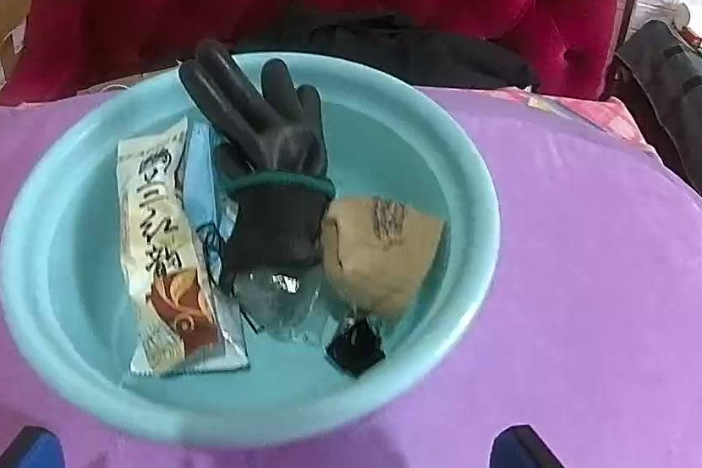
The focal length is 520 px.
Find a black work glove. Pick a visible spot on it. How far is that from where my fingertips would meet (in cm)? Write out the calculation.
Where the fingertips would meet: pixel (285, 423), depth ≈ 12.9 cm
Black work glove: pixel (273, 160), depth ≈ 27.7 cm
Ahead = object depth − fingertip depth = 27.7 − 12.9 = 14.8 cm
Right of the fingertips ≈ -0.5 cm
Down from the fingertips ≈ -10.1 cm
Distance = √(ahead² + right² + down²) = √(14.8² + (-0.5)² + (-10.1)²) = 17.9 cm
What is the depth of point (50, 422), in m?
0.297
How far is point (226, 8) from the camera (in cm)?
92.4
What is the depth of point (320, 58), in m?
0.333
